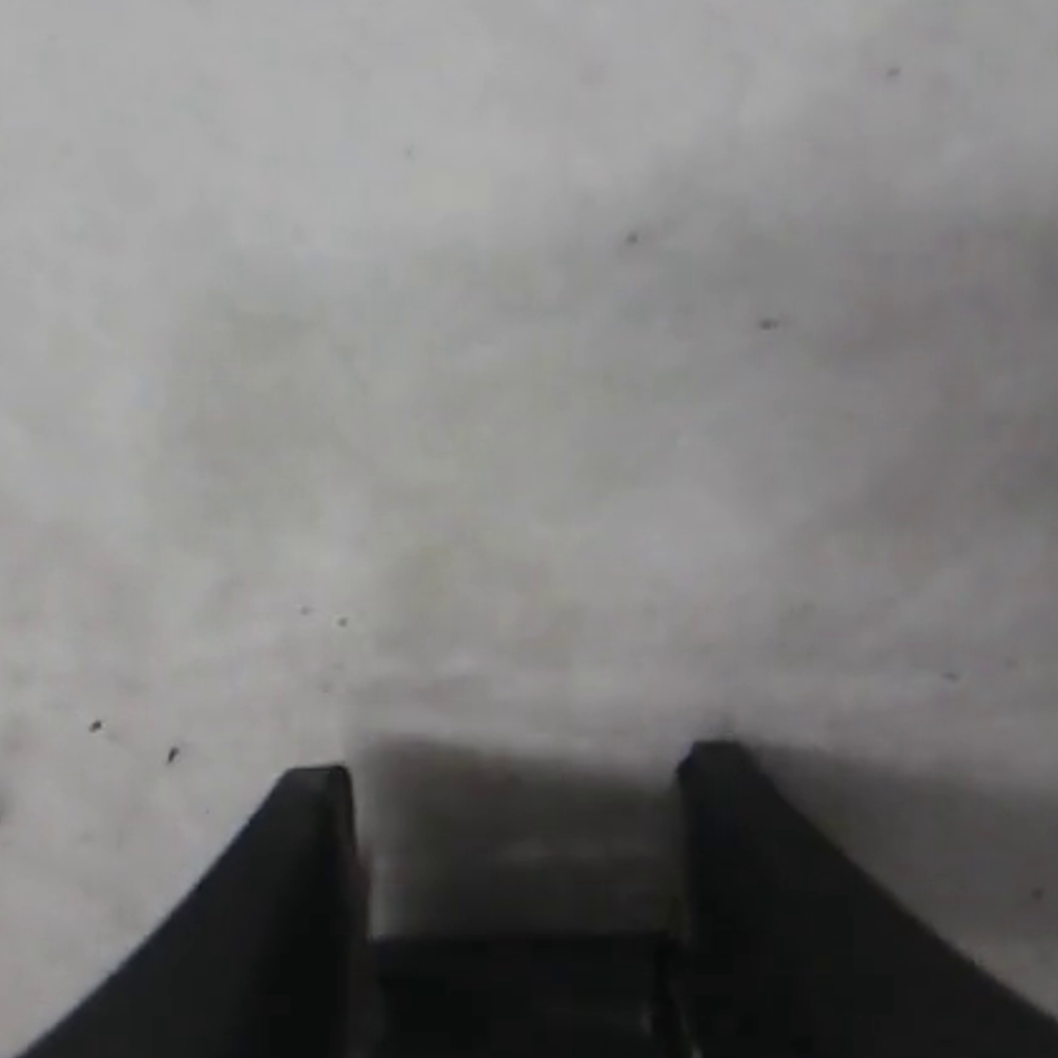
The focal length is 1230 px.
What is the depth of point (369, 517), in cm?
11.4
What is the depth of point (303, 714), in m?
0.122
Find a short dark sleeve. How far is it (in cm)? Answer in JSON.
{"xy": [517, 1023], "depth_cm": 11.4}
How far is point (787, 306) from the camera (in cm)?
9.8
